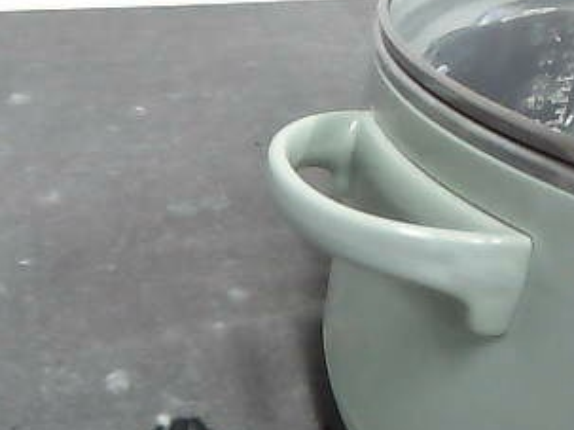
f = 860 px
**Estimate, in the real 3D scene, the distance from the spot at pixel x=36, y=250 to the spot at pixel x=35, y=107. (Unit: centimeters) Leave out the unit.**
17.9

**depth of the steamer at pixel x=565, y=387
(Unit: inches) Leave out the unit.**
7.3

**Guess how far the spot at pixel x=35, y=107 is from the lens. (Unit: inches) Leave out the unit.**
21.5

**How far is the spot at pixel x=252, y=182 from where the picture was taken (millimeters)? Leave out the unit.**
468

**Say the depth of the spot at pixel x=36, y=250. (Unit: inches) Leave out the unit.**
15.6

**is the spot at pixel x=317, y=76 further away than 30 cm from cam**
yes

